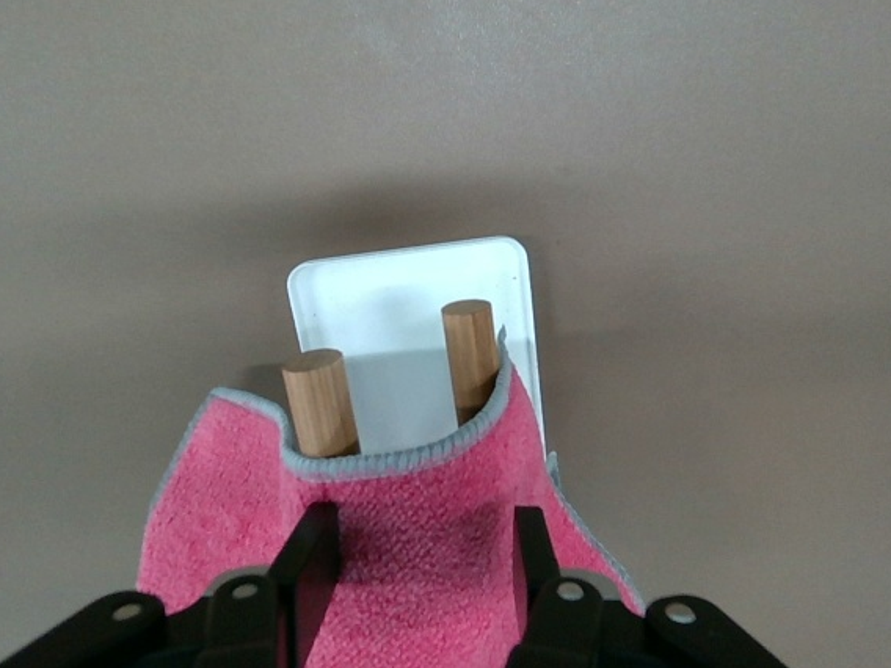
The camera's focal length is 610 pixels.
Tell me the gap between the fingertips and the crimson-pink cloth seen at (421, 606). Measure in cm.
2 cm
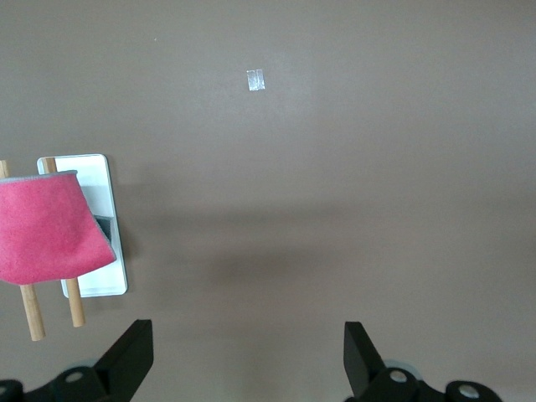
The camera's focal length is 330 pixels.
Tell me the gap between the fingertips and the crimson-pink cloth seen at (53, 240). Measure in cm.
37 cm
